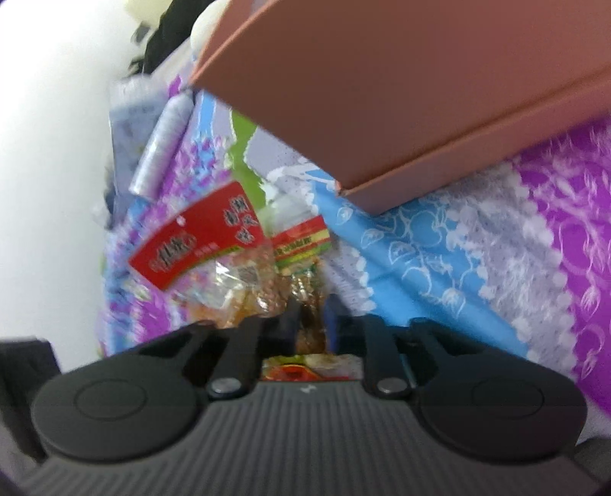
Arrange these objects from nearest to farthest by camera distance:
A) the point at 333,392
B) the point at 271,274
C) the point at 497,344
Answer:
1. the point at 333,392
2. the point at 497,344
3. the point at 271,274

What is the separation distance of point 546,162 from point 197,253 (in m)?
0.217

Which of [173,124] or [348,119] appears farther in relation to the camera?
[173,124]

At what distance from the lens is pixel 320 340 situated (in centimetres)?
13.6

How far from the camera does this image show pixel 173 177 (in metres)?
0.416

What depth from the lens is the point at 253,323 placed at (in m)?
0.089

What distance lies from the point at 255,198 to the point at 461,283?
7.21 inches

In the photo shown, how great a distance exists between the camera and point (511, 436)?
0.106ft

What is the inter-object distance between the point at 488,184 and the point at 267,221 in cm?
15.8

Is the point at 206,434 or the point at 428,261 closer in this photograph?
the point at 206,434

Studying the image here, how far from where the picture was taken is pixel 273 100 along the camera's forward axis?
0.086 m

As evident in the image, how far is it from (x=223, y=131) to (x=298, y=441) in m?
0.369

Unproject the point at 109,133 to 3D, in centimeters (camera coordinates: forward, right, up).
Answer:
(131.1, -120.9, 61.1)

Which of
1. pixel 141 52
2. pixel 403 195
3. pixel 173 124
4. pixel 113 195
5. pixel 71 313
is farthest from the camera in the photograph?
pixel 141 52

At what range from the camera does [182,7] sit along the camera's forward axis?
514 millimetres

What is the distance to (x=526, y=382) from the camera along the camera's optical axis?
0.150ft

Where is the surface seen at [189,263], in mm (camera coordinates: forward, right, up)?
(188, -85, -20)

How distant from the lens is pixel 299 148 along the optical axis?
0.360 ft

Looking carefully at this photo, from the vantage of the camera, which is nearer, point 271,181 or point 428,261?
point 428,261

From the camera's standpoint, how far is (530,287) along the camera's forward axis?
0.091m

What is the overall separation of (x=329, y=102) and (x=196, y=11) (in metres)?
0.755

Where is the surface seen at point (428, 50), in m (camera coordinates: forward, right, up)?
(0.068, 0.036, 0.056)
